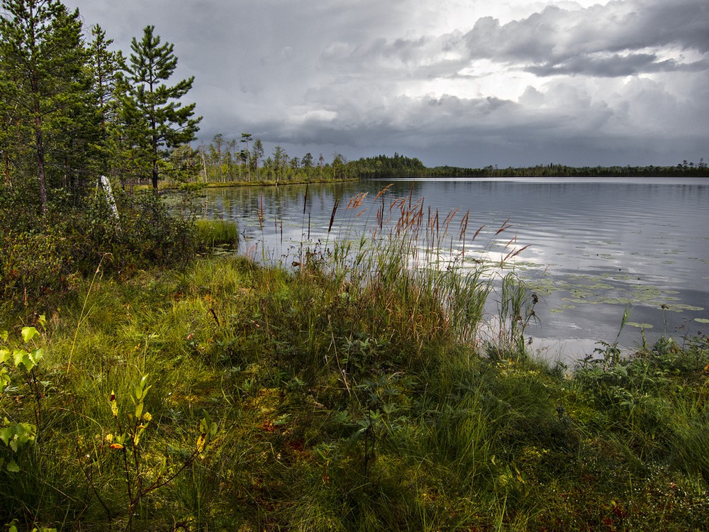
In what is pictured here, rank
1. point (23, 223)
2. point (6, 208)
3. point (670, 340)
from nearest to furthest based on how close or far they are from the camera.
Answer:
point (670, 340) < point (23, 223) < point (6, 208)

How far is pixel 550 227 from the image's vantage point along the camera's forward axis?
60.3ft

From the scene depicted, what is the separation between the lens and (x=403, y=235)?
5336 mm

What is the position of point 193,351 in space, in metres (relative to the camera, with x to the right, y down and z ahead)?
(-1.67, 0.88, 3.74)

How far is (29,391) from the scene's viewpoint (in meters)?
2.49

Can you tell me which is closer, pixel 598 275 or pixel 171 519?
pixel 171 519

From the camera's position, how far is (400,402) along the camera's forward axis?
10.4 feet

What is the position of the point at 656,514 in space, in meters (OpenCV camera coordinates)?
(1.61, 1.32, 1.93)

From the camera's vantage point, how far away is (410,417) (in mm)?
2715

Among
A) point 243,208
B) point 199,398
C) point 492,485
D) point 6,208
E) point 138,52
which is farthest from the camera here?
point 243,208

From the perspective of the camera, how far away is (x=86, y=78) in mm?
13758

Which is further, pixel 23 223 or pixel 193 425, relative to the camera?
pixel 23 223

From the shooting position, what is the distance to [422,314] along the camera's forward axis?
454cm

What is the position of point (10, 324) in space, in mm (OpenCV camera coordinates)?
(-3773, 641, 3961)

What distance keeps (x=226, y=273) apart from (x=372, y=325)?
3.89 m

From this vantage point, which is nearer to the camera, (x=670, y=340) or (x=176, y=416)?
(x=176, y=416)

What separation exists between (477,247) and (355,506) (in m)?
12.1

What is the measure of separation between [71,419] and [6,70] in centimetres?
1454

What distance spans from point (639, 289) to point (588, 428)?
22.2 feet

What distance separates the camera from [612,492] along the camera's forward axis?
213 centimetres

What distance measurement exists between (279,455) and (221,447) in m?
0.39

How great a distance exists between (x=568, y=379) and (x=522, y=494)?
2.40 metres

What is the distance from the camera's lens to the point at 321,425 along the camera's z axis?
8.51 ft
